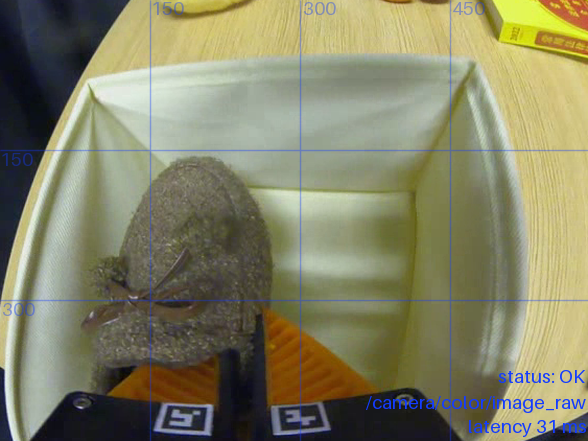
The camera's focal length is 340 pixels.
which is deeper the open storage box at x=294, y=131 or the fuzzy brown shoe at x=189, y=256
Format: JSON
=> {"estimate": "open storage box"}
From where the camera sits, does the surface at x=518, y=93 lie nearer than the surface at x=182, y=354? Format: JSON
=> {"estimate": false}
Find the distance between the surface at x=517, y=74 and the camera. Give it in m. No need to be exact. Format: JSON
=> {"estimate_m": 0.30}
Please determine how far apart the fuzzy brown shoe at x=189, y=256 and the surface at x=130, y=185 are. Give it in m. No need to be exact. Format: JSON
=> {"estimate_m": 0.11}
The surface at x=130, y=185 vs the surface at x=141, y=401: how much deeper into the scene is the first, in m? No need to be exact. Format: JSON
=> {"estimate_m": 0.14}
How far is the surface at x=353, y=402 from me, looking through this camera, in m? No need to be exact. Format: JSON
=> {"estimate_m": 0.08}
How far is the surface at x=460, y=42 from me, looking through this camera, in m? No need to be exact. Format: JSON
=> {"estimate_m": 0.32}
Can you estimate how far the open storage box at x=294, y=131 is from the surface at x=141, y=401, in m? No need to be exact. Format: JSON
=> {"estimate_m": 0.17}
